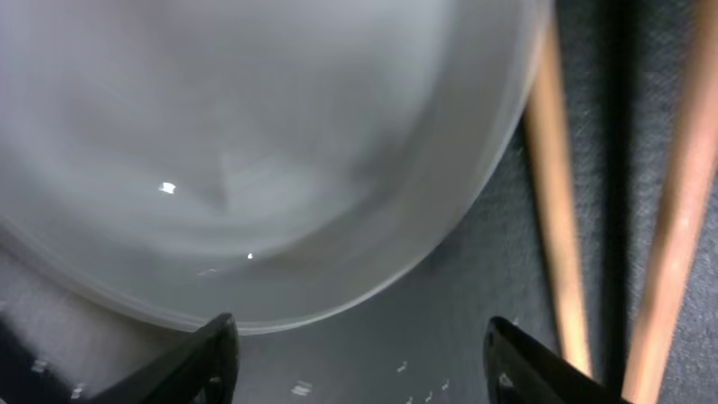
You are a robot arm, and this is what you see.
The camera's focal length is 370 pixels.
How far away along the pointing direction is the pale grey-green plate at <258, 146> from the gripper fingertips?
4.0 centimetres
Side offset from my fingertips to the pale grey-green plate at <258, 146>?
left 3.1 centimetres
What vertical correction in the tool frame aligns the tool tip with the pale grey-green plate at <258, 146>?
up 3.9 centimetres
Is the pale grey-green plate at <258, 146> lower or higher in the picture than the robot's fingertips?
higher
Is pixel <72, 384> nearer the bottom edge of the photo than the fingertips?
yes
